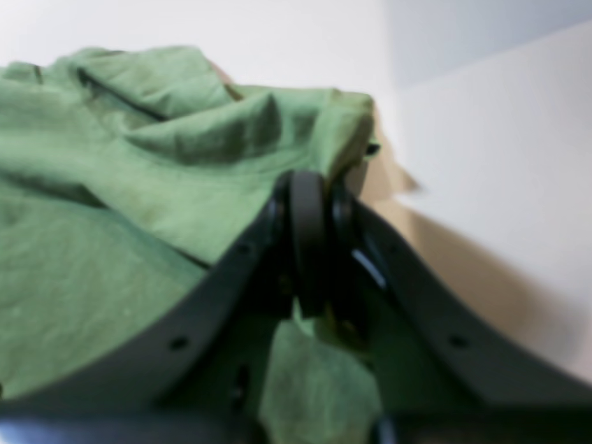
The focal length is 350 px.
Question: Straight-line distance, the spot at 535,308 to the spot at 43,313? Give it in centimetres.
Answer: I get 20.8 cm.

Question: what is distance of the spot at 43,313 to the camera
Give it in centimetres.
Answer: Its depth is about 15.2 cm.

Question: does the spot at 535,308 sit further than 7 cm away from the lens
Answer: Yes.

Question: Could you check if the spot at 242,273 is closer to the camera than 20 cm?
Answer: Yes.

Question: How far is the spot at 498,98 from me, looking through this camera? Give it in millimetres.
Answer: That's 181 mm.

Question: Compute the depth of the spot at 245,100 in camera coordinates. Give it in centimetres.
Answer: It's 16.0 cm away.

